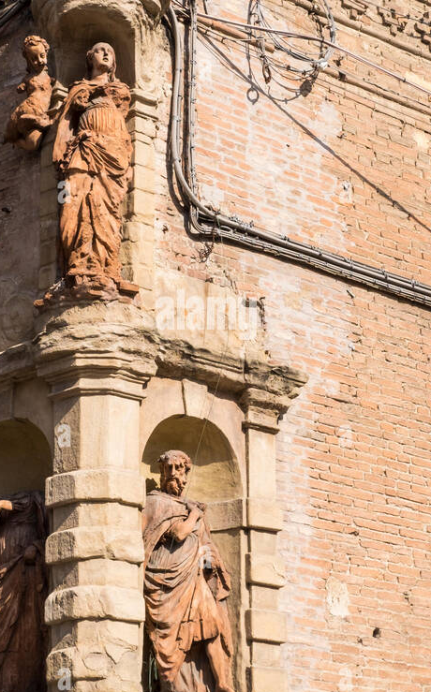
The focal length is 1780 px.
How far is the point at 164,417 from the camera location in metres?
12.6

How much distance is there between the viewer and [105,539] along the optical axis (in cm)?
1179

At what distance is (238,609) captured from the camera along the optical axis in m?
12.6

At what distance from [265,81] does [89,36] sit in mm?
1712

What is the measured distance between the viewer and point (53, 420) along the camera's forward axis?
1229cm

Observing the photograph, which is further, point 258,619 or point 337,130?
point 337,130

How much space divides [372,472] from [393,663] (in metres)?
1.49

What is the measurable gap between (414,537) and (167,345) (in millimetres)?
2867

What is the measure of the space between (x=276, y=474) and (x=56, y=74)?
3.40 m

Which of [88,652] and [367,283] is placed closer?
[88,652]

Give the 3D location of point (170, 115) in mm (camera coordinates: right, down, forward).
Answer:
(-345, -1750, 13535)

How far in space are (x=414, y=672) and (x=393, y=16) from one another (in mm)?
5768

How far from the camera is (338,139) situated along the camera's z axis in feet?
48.6

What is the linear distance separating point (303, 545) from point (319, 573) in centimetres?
25

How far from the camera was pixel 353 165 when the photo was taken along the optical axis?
585 inches

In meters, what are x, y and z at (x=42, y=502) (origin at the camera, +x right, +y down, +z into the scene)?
(-1.21, 1.10, 12.46)

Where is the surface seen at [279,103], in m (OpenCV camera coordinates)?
(0.52, -1.97, 14.44)

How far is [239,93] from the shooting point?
14.2 metres

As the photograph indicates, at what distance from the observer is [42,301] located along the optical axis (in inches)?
491

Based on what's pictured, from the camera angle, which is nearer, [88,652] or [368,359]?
[88,652]

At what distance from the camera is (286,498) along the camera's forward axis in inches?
521
